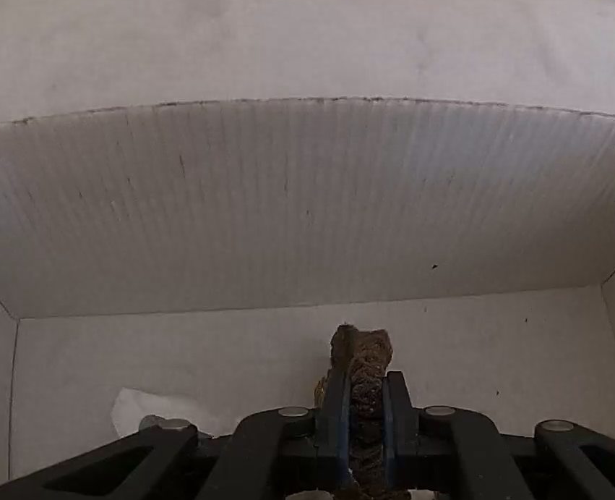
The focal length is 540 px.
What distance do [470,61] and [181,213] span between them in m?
0.23

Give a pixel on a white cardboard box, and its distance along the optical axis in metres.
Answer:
[298,208], 0.168 metres

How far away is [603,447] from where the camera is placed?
0.08 metres

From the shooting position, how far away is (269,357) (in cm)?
21.1

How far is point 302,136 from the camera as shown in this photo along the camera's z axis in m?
0.14

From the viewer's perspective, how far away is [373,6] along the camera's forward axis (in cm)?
33.7

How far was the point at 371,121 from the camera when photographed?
0.14m

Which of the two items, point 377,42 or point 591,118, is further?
point 377,42

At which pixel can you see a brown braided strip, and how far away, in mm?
(360, 349), 152 mm

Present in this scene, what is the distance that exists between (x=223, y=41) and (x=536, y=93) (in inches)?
7.68

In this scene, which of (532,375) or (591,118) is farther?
(532,375)

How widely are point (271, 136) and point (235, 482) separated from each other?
93 mm

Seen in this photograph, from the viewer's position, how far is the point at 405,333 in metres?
0.22

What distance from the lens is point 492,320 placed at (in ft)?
0.73

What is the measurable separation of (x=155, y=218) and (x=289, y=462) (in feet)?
0.33

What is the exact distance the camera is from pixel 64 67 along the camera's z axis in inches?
11.67

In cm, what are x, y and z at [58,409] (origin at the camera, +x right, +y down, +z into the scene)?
(-10.1, 6.3, 19.4)

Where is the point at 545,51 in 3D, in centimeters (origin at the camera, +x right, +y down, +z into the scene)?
(16.1, -13.8, 32.8)

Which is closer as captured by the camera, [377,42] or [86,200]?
[86,200]
